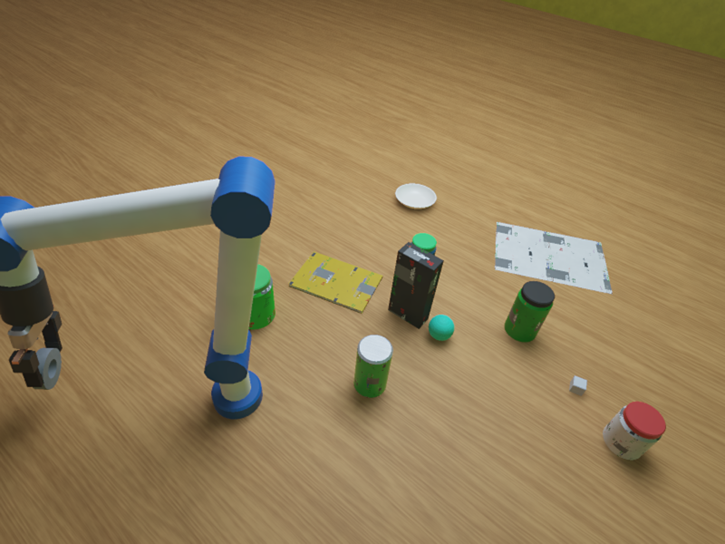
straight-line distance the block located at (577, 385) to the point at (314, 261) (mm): 654
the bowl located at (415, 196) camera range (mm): 1406
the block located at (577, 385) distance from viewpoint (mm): 929
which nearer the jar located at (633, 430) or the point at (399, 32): jar located at (633, 430)
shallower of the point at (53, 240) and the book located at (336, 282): point at (53, 240)
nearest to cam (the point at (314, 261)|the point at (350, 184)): point at (314, 261)
